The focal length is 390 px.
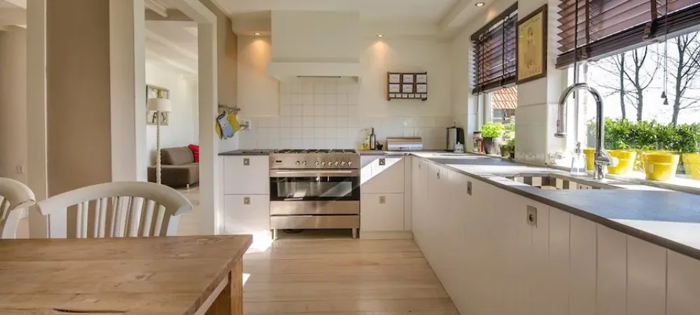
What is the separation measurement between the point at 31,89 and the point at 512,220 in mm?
2550

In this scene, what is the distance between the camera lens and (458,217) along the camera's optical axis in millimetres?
2191

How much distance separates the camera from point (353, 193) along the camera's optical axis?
12.3 ft

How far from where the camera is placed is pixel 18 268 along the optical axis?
0.86m

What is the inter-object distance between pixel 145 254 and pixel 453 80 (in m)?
3.80

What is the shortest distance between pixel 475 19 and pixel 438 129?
123cm

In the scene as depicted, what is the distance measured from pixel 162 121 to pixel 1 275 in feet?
23.6

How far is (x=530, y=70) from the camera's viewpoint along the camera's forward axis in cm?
258

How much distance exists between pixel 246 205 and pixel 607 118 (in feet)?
9.68

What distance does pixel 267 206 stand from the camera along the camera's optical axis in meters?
3.71

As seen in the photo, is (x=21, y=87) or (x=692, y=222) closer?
(x=692, y=222)

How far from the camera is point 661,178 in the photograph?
5.05 feet

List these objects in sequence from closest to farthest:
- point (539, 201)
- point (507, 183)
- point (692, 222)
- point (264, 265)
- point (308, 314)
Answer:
1. point (692, 222)
2. point (539, 201)
3. point (507, 183)
4. point (308, 314)
5. point (264, 265)

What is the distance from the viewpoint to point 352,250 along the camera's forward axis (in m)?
3.40

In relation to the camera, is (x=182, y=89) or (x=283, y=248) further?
(x=182, y=89)

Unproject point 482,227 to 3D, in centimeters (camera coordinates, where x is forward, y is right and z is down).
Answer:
(182, 62, 33)

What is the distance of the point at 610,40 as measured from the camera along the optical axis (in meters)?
1.90

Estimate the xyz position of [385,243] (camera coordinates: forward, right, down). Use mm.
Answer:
(3643, 331, 804)

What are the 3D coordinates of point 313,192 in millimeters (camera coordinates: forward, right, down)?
(3732, -346, 340)

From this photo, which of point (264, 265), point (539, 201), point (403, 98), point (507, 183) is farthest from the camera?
point (403, 98)

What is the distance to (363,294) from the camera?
2492 mm

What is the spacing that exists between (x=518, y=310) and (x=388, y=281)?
4.47 feet

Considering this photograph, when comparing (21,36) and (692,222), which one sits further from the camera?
(21,36)
